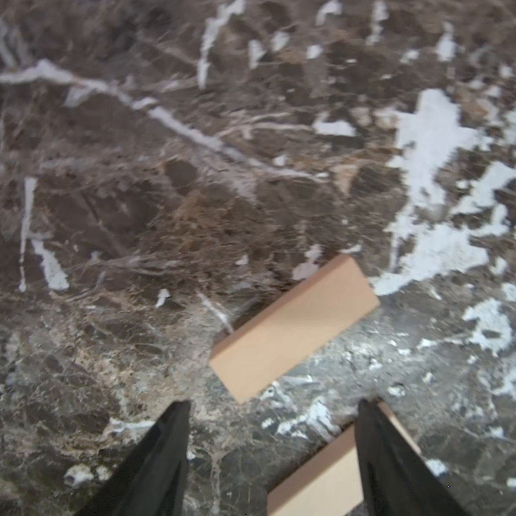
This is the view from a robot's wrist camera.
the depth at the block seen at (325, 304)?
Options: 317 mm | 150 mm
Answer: 150 mm
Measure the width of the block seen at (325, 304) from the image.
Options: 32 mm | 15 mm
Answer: 32 mm
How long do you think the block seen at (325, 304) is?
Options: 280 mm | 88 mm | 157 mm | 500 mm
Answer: 88 mm
